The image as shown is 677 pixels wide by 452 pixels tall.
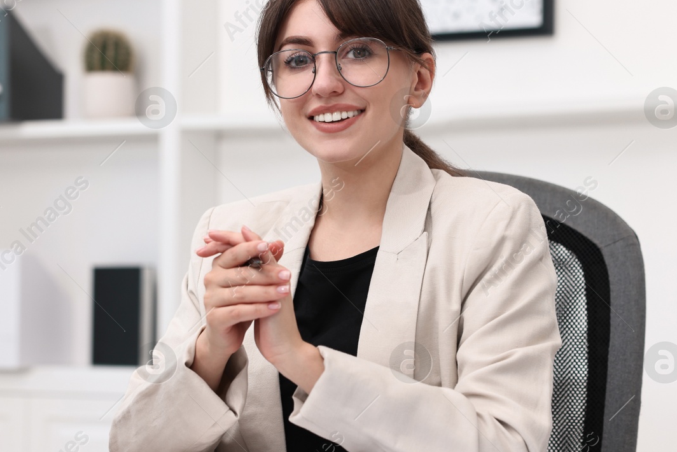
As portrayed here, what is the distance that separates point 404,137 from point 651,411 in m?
1.17

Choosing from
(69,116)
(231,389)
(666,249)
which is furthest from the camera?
(69,116)

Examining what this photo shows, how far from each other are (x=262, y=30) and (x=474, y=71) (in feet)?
3.87

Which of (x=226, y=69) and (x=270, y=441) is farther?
(x=226, y=69)

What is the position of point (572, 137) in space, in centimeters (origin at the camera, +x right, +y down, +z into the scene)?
(60, -23, 250)

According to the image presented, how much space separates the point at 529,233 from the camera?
1316 mm

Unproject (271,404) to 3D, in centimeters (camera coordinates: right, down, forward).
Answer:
(-9, 25, 134)

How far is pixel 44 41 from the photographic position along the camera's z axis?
298 centimetres

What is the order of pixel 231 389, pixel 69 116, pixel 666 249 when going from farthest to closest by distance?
1. pixel 69 116
2. pixel 666 249
3. pixel 231 389

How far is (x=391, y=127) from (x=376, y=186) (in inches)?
3.9

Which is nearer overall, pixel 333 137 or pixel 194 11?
pixel 333 137

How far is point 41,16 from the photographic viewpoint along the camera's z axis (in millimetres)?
2987

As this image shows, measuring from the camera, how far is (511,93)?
2547 mm

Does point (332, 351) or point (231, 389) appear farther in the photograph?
point (231, 389)

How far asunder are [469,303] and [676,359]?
4.06ft

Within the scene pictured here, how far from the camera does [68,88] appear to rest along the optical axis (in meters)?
2.97

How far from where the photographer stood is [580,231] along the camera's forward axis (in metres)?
1.34

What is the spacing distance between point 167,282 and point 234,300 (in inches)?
58.9

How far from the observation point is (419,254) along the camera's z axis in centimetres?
135

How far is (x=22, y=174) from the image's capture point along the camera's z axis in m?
2.99

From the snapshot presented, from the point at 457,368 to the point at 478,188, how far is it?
27 centimetres

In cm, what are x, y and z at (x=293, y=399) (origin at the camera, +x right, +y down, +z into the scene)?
(-6, 24, 134)

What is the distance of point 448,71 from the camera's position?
2584 millimetres
